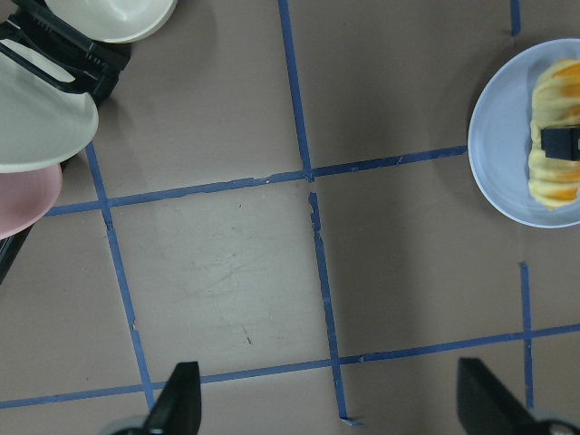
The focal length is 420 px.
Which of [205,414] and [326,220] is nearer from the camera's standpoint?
[326,220]

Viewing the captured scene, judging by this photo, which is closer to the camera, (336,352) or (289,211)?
(289,211)

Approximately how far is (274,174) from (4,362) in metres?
0.416

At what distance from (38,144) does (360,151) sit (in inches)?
12.74

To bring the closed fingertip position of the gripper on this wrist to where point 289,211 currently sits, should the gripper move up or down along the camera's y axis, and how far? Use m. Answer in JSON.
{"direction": "up", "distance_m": 0.066}

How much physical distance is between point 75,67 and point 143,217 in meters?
0.173

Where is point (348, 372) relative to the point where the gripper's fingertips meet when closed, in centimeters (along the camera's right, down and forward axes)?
(5.8, 13.6, 37.2)

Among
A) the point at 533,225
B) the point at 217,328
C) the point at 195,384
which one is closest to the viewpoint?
the point at 195,384

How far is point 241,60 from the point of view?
457 millimetres

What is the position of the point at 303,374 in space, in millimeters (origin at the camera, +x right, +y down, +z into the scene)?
(14, 197, 533)

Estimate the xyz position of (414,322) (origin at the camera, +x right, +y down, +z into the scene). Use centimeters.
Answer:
(15.1, 12.7, 51.9)

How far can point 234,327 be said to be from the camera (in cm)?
51.9

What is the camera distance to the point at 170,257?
501mm

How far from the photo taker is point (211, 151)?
0.476 meters

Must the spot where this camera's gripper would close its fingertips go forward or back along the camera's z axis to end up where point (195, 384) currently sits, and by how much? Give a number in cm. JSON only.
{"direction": "back", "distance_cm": 2.0}

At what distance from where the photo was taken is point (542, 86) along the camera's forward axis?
43.4 centimetres

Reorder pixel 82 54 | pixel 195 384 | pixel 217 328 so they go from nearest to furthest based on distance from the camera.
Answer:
pixel 195 384, pixel 82 54, pixel 217 328

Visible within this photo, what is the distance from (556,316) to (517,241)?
0.113 meters

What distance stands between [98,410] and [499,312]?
0.524 meters

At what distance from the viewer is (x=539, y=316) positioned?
51.8 centimetres

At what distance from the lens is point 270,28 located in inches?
17.72

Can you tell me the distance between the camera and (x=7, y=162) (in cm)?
33.9

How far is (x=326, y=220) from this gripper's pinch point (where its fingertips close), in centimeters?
33.9

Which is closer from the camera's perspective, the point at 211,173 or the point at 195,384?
the point at 195,384

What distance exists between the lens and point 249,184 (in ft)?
1.588

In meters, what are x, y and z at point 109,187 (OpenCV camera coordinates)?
(-0.211, -0.037, 0.484)

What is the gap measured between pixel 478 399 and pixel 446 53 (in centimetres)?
41.9
